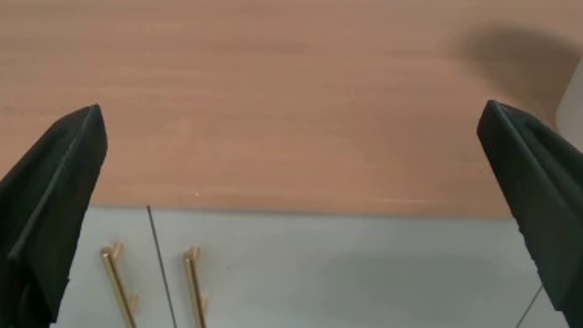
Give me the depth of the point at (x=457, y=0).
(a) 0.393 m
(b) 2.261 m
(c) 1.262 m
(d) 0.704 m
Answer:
d
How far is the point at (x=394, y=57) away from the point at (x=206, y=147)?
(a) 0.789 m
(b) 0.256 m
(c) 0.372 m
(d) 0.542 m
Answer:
b
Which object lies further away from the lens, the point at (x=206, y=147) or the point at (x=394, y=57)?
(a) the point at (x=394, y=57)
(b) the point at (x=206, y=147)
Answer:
a
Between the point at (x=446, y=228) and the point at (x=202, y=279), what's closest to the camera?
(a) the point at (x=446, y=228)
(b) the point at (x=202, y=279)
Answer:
a
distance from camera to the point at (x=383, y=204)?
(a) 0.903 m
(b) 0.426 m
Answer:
b
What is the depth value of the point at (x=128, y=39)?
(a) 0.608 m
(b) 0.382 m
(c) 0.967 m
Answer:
a
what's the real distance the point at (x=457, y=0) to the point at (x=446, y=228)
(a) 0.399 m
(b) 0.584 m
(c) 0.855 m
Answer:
a
